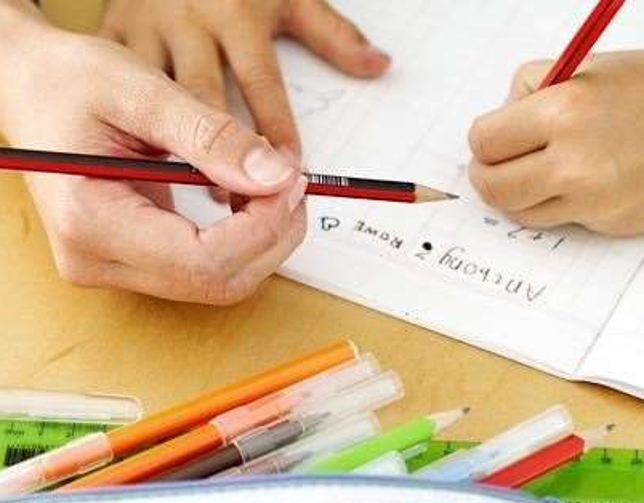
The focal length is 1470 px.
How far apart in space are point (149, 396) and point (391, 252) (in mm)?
145

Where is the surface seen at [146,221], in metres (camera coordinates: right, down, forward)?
(-0.08, -0.01, 0.70)

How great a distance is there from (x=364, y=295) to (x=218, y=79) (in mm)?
168

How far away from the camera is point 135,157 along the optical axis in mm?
740

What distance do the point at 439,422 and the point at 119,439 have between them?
0.14 metres

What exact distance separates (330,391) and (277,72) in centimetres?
22

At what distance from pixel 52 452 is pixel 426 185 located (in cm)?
25

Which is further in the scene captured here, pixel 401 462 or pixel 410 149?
pixel 410 149

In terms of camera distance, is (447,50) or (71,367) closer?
(71,367)

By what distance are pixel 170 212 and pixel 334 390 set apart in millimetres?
120

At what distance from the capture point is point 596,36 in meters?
0.71

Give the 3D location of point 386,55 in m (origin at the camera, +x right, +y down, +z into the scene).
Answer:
(0.04, -0.11, 0.85)

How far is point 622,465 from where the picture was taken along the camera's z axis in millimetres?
675

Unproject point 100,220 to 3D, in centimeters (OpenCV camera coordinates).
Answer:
(-11, -2, 71)

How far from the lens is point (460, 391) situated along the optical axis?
0.71 metres

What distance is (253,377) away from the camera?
69 centimetres

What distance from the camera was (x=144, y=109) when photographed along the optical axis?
72 centimetres

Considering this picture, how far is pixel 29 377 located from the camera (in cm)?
72

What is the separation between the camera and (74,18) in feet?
2.94

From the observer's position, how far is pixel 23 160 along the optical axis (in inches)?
26.6

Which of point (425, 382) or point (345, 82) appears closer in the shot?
point (425, 382)
